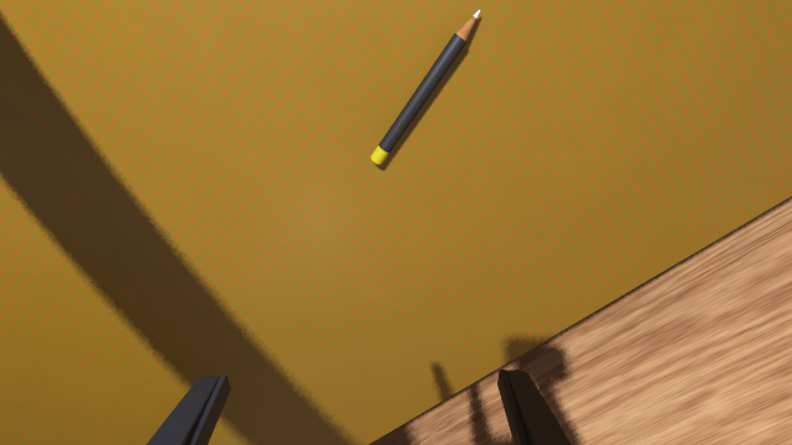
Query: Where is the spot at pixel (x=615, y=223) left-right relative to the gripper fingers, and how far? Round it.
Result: right: 21 cm
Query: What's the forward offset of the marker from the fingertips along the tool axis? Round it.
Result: 22 cm
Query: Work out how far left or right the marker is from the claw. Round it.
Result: right: 3 cm
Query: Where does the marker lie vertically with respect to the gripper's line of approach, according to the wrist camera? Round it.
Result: up: 4 cm
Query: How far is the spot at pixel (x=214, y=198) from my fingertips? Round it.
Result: 28 cm
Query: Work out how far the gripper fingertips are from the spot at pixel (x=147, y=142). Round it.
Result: 30 cm
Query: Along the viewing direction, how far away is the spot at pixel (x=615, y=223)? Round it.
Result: 35 cm
